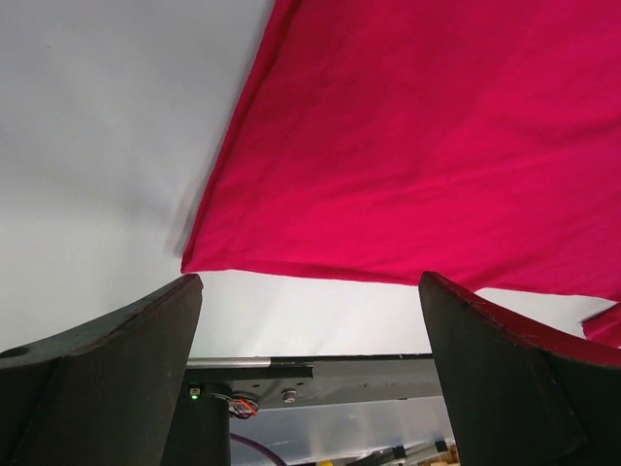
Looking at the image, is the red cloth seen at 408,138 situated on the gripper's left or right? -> right
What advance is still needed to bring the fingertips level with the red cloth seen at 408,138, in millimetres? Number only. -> 37
